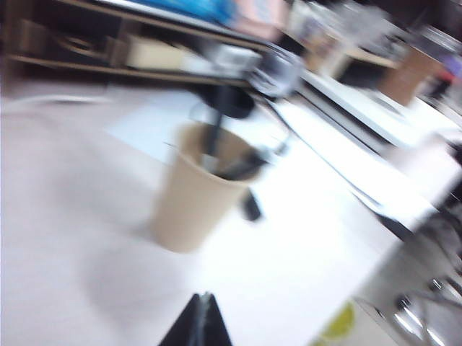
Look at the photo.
The axial distance from the jaws to the cup at (x=194, y=194) is 13.0 cm.
Seen from the wrist camera, the marker at (x=251, y=207) is offset from the fingertips by 2.3 cm to the right.
Only counting the approach direction, the marker at (x=251, y=207) is forward of the fingertip plane by 22.7 cm.
Measured against the claw, the cup at (x=194, y=194) lies left.
